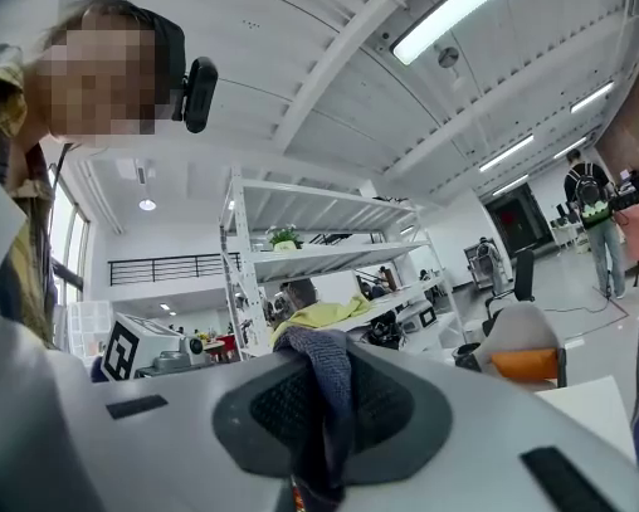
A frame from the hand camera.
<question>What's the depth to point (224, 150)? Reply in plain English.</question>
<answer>The distance between the lens and point (224, 150) is 1.62 m.</answer>
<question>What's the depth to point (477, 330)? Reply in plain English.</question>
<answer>The distance between the lens and point (477, 330) is 1.48 m.</answer>
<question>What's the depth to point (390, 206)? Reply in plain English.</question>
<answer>The distance between the lens and point (390, 206) is 1.78 m.</answer>
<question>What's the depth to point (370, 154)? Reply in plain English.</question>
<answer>The distance between the lens and point (370, 154) is 2.54 m.</answer>
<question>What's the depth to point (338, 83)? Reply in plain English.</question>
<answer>The distance between the lens and point (338, 83) is 1.42 m.</answer>
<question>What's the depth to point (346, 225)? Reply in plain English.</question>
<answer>The distance between the lens and point (346, 225) is 2.02 m.</answer>
